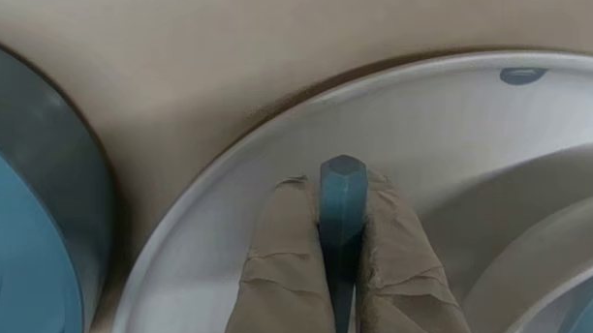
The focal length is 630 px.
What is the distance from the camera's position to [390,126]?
0.606 feet

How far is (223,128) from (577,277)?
0.351 ft

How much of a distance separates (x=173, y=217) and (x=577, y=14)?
0.414 ft

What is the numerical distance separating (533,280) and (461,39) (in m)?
0.075

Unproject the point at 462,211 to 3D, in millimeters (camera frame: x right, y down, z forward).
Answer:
(51, 14, 194)

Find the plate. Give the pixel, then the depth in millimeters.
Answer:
(193,259), 197 millimeters

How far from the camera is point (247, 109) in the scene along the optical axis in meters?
0.190

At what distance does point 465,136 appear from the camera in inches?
7.31

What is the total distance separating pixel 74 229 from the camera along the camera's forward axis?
0.510 ft

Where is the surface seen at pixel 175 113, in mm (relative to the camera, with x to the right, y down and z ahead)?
(-36, -16, 190)

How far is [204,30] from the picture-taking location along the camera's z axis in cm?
18.1

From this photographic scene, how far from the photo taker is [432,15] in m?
0.180

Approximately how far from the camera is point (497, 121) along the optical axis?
0.603 ft

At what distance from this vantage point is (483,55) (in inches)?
6.87

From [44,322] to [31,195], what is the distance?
5.9 centimetres

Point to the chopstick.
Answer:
[342,208]
